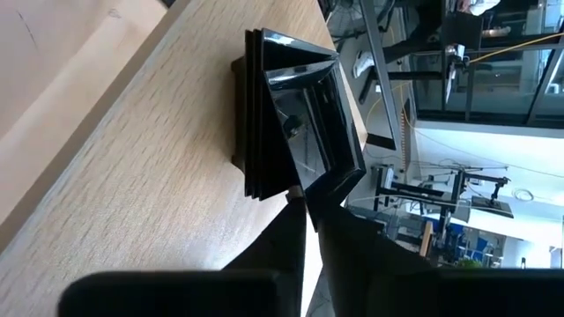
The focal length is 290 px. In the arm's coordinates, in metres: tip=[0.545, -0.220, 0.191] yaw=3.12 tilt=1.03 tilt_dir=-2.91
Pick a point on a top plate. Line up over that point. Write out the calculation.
Top plate: at (310, 110)
Going straight down, the gripper lands at: (243, 193)
Offset right in the image ≈ 0.029 m
Offset up in the image ≈ 0.037 m
Image right, in the arm's axes = (cos(yaw), sin(yaw)) = (cos(3.12), sin(3.12)) = (-1.000, 0.022)
Image up, in the arm's axes = (-sin(yaw), cos(yaw)) = (-0.022, -1.000)
Move = offset right × image right + offset up × image up = 0.029 × (-1.000, 0.022) + 0.037 × (-0.022, -1.000) = (-0.030, -0.036) m
Target = tip + move = (0.545, -0.220) + (-0.030, -0.036) = (0.515, -0.256) m
Distance to move = √((-0.030)² + (-0.036)²) = 0.047 m
Lined up to begin with (within 0.02 m)? 0.047 ≥ 0.02, so no
